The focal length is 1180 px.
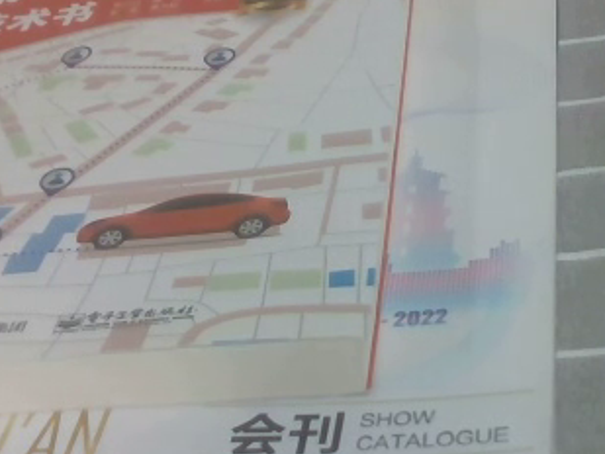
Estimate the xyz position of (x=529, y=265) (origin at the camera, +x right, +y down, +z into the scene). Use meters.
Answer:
(0.060, 0.010, 0.309)

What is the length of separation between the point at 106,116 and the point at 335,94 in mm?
77

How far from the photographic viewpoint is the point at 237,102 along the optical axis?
38.9cm

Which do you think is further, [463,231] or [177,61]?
[177,61]

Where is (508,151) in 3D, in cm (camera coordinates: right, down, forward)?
(6.1, -2.2, 35.0)

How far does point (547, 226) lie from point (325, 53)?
114 mm

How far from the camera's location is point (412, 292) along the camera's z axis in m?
0.308

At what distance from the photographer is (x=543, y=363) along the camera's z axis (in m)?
0.280

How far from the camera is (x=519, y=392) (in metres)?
0.274

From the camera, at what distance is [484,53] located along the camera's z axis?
39.5cm

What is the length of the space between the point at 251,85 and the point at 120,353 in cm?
12.2

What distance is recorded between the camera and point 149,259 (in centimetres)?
33.6

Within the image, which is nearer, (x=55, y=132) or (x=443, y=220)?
(x=443, y=220)

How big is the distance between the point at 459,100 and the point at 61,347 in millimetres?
147

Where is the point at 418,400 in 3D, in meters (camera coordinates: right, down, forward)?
(0.027, 0.041, 0.278)

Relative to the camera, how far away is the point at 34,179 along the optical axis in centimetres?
38.2

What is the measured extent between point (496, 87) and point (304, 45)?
0.070m

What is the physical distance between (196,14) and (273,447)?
0.205 meters

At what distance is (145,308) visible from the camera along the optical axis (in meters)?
0.319

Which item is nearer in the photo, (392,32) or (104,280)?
(104,280)

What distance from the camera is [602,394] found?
0.276m
